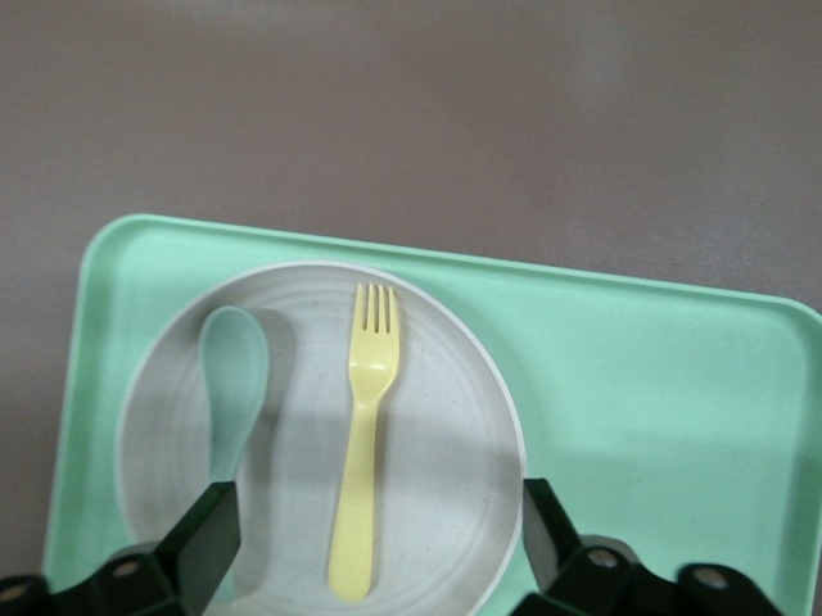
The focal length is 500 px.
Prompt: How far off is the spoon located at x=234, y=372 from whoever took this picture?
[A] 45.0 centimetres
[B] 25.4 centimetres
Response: B

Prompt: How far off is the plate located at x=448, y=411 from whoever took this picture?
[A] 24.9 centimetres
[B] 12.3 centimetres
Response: A

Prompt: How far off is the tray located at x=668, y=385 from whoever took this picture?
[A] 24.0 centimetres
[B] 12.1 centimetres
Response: A

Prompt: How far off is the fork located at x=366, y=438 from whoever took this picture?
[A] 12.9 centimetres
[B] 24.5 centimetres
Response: B

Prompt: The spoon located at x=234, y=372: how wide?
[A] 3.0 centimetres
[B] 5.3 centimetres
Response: A

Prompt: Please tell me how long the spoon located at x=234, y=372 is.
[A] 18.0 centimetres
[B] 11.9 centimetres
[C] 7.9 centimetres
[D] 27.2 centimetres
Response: C

